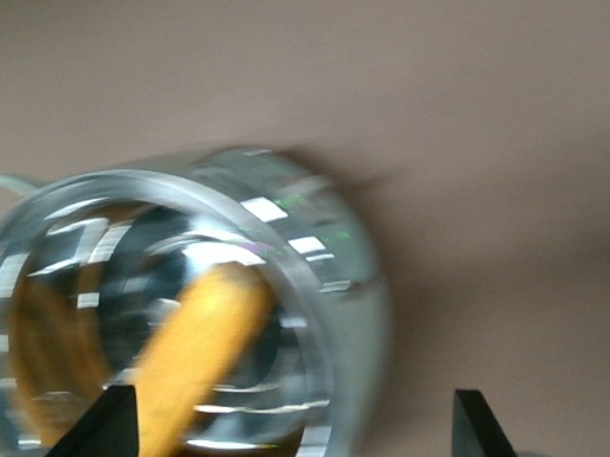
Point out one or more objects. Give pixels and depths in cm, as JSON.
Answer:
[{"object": "pot", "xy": [320, 286], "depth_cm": 28.8}, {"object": "corn", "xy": [195, 350], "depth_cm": 34.9}]

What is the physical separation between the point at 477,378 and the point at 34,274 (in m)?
0.310

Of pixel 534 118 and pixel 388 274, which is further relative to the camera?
pixel 388 274

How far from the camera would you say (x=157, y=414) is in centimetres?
35.7

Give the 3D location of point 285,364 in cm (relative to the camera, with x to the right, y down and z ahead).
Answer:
(-1.3, 9.7, 39.0)

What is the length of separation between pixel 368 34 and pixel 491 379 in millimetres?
261

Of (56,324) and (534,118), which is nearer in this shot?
(534,118)

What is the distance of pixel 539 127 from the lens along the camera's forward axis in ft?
1.133

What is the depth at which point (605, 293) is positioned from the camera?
352mm

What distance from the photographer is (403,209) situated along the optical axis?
381mm

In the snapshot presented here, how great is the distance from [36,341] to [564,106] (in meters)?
0.380

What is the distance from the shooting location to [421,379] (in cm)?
39.9

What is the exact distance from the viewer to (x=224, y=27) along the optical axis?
396mm

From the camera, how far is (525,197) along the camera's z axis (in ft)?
1.166

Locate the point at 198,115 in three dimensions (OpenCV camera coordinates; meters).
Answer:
(-0.081, -0.087, 0.414)

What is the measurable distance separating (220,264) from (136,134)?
14.6 cm

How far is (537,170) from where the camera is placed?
350mm

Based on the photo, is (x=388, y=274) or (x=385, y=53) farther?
(x=388, y=274)
